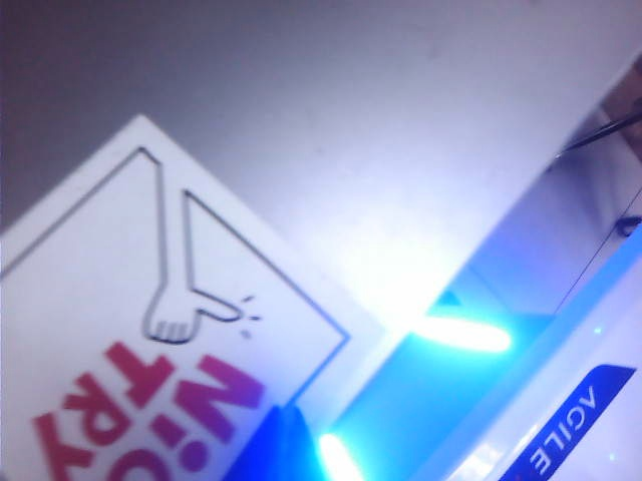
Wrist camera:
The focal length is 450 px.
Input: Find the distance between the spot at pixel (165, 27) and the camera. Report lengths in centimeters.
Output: 18.0 centimeters from the camera.
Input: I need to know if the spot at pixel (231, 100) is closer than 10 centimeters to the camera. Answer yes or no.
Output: no
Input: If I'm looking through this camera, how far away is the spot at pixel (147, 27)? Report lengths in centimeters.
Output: The camera is 17.8 centimeters from the spot at pixel (147, 27).
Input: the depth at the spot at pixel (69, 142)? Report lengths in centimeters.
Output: Approximately 16.9 centimeters.
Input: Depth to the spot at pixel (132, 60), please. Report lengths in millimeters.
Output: That's 176 millimeters.
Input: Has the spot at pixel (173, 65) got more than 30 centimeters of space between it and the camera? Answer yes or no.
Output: no
